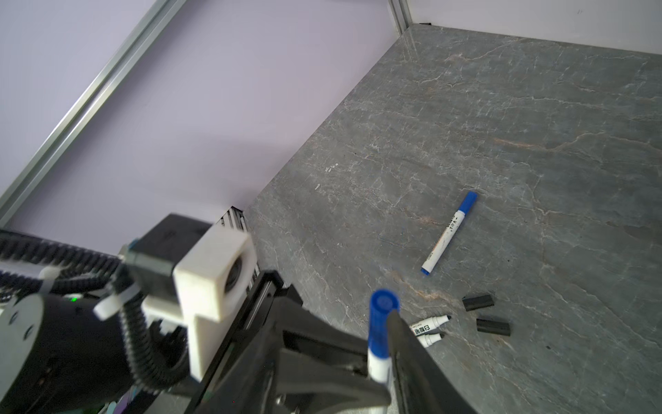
Q: If this scene were split into depth-ordered layers for compositing, would the layer for the blue cap at (384, 301) sit below the layer for the blue-capped white pen at (472, 196)?
A: No
Q: Using top-left origin pixel coordinates, which of the blue cap at (384, 301) or the blue-capped white pen at (472, 196) has the maximum vertical coordinate?
A: The blue cap
Q: To tow the blue-capped white pen at (472, 196) further from the centre of the photo, which side of it should the rope be tied to, left or right?
A: Right
Q: Sweeping right in the camera image, does the gripper travel away from or toward the blue-capped white pen at (472, 196)?
A: Toward
Q: If the blue cap at (384, 301) and the blue-capped white pen at (472, 196) swapped places, would the blue cap at (384, 301) end up closer to the camera than it is now?
A: No
